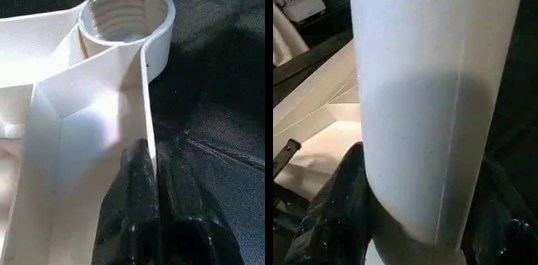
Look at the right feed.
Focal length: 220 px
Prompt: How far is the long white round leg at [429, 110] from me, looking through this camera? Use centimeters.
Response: 4.9 centimeters

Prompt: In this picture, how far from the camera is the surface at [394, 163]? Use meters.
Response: 0.057 meters

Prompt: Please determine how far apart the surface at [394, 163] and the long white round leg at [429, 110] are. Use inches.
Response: 0.7 inches

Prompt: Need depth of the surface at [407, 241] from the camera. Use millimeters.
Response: 70 millimeters

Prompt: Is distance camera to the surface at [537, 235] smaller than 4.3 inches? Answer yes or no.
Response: yes

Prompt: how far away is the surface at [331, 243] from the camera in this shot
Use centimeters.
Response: 5.0 centimeters

